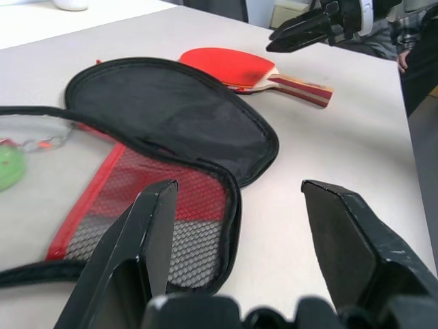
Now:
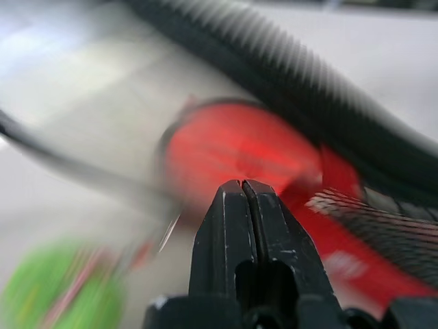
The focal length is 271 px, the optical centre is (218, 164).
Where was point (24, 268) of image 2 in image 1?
out of view
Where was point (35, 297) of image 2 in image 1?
out of view
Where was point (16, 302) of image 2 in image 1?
out of view
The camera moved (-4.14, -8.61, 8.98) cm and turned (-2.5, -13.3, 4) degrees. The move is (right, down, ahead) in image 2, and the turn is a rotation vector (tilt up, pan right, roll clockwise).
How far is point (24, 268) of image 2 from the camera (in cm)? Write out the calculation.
Match in image 1: out of view, so can't triangulate
Depth by eye ≈ 19.2 cm
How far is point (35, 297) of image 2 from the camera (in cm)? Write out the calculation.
Match in image 1: out of view, so can't triangulate
Depth by eye ≈ 17.7 cm
